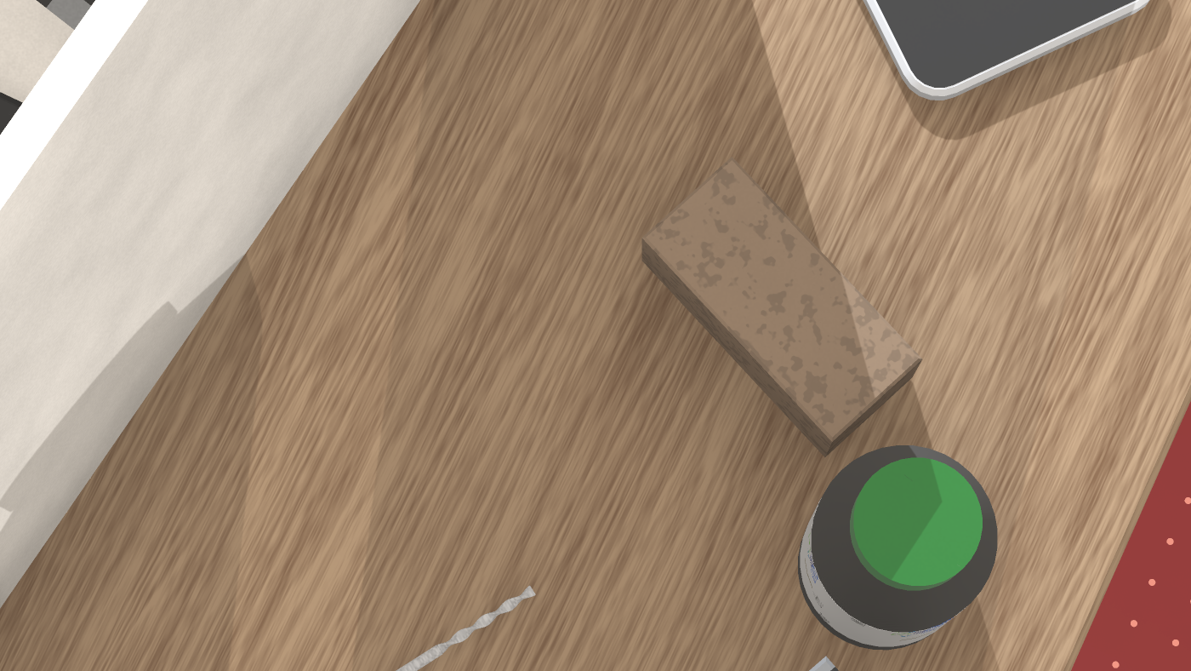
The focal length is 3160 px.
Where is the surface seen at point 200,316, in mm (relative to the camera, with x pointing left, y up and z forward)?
(108, 5, 861)

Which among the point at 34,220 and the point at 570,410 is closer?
the point at 34,220

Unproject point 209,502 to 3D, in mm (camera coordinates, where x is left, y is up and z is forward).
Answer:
(104, -45, 854)

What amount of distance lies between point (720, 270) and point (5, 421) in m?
0.195

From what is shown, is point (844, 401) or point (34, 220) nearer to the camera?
point (34, 220)

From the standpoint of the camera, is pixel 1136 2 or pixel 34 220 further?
pixel 1136 2

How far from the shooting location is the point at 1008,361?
85.7cm

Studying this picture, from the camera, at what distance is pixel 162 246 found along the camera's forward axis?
0.779 m

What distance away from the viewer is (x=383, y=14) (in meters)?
0.845

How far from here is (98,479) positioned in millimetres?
856

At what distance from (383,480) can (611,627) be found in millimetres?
73

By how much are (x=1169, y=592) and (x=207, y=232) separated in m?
0.865

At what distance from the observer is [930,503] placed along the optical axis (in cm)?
73.5

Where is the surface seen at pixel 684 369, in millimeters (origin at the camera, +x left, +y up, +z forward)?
(-24, -9, 858)

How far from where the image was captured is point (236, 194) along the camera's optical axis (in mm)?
816

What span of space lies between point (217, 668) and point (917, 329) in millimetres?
210

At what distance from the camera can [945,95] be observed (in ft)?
2.829

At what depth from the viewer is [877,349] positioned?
0.823 meters

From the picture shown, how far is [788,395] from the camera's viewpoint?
82.3 cm

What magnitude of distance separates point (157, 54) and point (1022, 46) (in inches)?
11.04

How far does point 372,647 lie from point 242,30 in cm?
19.5
